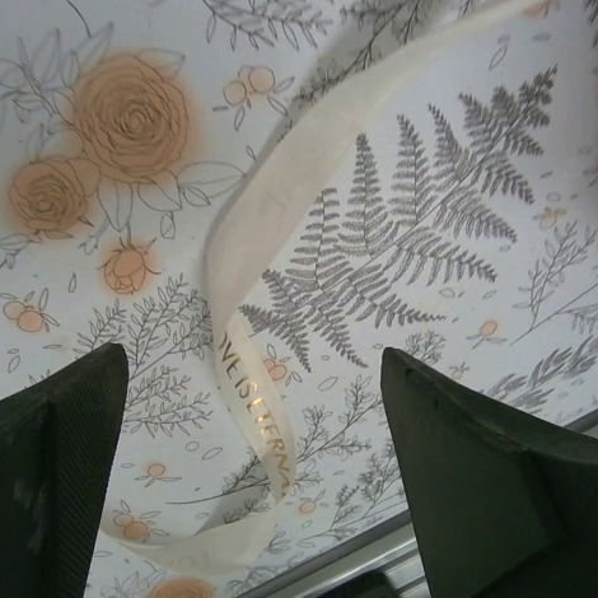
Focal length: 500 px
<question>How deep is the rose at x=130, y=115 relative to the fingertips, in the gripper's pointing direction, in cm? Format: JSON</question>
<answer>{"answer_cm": 7.9}</answer>
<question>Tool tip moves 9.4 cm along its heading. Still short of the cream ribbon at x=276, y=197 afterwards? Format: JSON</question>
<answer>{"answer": false}</answer>
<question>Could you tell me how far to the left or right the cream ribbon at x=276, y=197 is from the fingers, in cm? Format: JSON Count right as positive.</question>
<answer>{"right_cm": 0.9}</answer>
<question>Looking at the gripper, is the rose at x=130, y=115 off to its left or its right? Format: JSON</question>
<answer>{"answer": "left"}</answer>
